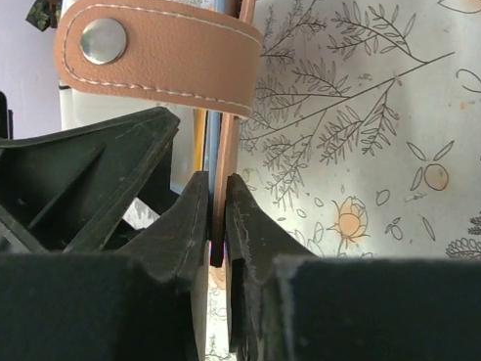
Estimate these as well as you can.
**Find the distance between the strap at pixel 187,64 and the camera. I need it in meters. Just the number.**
0.096

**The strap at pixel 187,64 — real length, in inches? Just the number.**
1.9

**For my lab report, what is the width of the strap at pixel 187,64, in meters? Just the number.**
0.022

